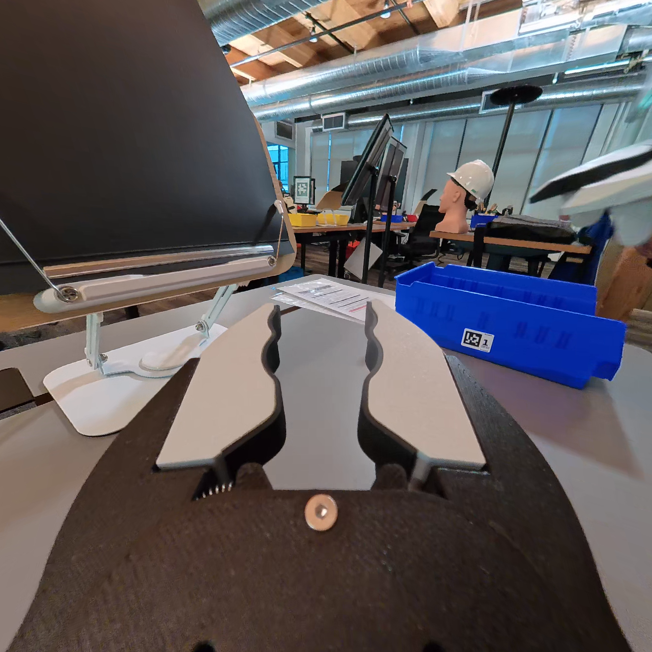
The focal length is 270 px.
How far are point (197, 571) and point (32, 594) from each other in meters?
0.211

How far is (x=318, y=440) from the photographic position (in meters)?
0.262

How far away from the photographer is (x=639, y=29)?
315.9 centimetres

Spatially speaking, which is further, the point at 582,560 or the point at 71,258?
the point at 71,258

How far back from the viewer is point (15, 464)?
22.3 cm

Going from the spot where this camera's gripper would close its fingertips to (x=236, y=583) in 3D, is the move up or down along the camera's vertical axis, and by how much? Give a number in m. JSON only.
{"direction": "down", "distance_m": 0.049}

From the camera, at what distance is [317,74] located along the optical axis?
15.301 ft

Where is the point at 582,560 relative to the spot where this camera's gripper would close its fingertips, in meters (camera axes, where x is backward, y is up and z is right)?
(0.097, -0.050, 0.046)

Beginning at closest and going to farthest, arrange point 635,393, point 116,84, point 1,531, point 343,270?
point 1,531, point 116,84, point 635,393, point 343,270

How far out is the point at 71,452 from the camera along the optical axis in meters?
0.235

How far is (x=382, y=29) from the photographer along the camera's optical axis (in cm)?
424.2

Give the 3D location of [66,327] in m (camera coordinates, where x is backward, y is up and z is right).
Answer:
(-2.004, -0.011, -1.905)

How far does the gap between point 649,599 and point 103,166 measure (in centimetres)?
48.2

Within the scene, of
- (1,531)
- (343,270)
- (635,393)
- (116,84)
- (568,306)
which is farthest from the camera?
(343,270)

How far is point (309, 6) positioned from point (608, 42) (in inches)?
145.24

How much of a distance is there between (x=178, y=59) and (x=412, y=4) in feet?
14.325

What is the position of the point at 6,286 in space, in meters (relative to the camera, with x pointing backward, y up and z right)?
(-0.174, 0.025, -0.203)

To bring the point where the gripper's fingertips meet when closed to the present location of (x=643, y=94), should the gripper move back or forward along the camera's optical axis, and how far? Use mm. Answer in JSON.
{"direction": "forward", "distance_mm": 3559}

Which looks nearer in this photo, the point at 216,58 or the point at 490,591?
the point at 490,591

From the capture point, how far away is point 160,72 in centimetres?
27.6

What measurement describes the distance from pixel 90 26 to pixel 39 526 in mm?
398

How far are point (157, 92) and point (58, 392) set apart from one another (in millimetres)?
328

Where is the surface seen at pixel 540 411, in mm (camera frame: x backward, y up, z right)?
(-317, -99, 249)

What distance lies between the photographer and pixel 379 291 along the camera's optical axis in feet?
2.397

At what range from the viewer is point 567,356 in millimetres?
352

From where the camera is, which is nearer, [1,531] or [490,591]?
[490,591]

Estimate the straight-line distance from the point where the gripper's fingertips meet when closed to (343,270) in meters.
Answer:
3.622
